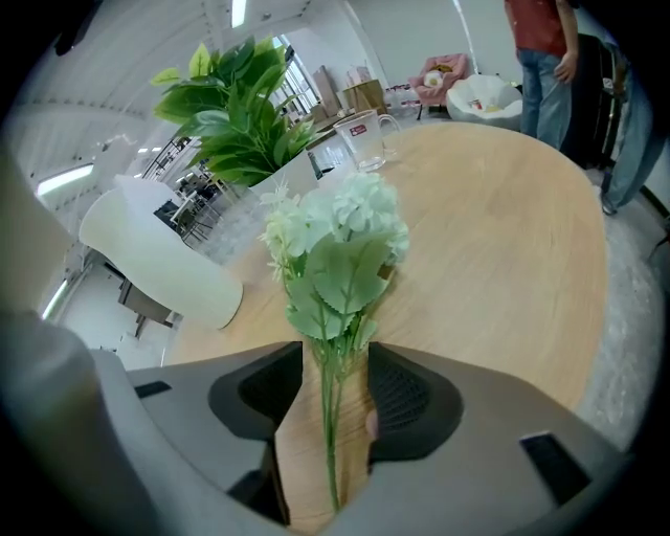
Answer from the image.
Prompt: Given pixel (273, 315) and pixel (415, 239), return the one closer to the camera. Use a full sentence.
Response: Between pixel (273, 315) and pixel (415, 239), the one closer to the camera is pixel (415, 239).

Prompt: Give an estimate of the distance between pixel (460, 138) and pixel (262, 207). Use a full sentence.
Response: The direct distance between pixel (460, 138) and pixel (262, 207) works out to 80.5 inches.

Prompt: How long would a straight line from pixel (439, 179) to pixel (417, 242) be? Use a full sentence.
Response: The actual distance between pixel (439, 179) and pixel (417, 242) is close to 4.9 inches.

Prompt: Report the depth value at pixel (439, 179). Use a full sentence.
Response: The z-distance from the camera to pixel (439, 179) is 7.4 inches.

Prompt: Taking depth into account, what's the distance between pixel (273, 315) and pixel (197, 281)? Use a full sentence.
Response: Taking depth into account, pixel (273, 315) and pixel (197, 281) are 4.4 inches apart.

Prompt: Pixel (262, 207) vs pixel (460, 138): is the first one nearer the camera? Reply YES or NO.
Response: NO

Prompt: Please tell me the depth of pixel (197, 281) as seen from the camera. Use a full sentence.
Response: In this image, the depth of pixel (197, 281) is roughly 6.6 inches.

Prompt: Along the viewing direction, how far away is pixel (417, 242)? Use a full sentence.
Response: Pixel (417, 242) lies at roughly 6.0 inches from the camera.

